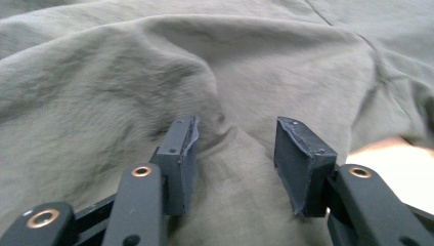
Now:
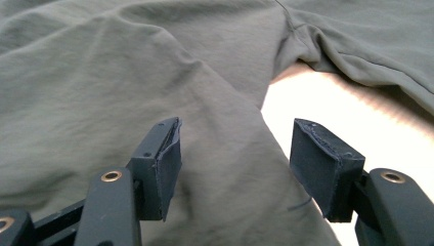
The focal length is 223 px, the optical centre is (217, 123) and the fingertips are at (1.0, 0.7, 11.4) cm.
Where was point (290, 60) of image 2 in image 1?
[382, 136]
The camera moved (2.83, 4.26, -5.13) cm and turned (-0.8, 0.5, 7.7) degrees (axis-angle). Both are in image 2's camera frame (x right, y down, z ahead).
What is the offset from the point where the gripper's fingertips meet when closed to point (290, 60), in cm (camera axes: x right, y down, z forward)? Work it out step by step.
Same point in image 1: (382, 136)
Lens distortion: small
With the camera's turn undone = (382, 136) rotated by (0.8, -0.5, -7.7) degrees = (379, 111)
Shift in x = 379 - 290 = 89 px
Pixels from centre = 379 - 217 = 162 px
Depth = (focal length * move right - pixels from centre * move ahead) / shift = (223 * 2.83 - 162 * (-5.13)) / 89 = (631.09 - (-831.06)) / 89 = 1462.15 / 89 = 16.4 cm
Right of the camera = (x - centre x) * depth / focal length = (290 - 217) * 16.4 / 223 = 5.4 cm
Down from the camera = (y - centre y) * depth / focal length = (60 - 123) * 16.4 / 223 = -4.6 cm
Offset = (right, down, depth) - fingertips = (5.4, -4.6, 16.4) - (1.0, 0.7, 11.4) = (4.4, -5.3, 5.0) cm
Is that point where the fingertips would close? no
